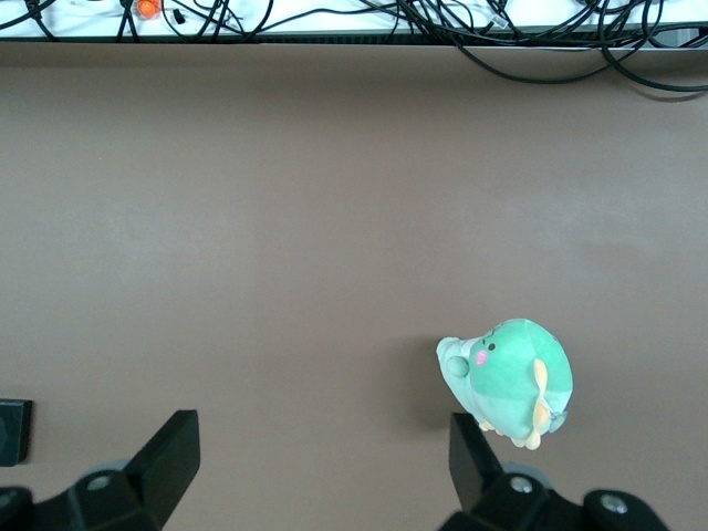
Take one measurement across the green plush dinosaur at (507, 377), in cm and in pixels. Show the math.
Actual size ≈ 12.4 cm
Edges: (494, 329), (527, 447)
Apparent size = √((527 - 494)² + (447 - 329)²) = 123 px
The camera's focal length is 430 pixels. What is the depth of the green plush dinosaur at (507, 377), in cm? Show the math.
Depth = focal length · actual size / apparent size = 430 · 12.4 / 123 = 43.3 cm
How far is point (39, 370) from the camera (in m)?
0.581
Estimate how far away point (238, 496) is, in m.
0.580
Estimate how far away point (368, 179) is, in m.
0.605
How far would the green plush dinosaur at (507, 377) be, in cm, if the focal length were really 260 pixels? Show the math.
Depth = focal length · actual size / apparent size = 260 · 12.4 / 123 = 26.2 cm
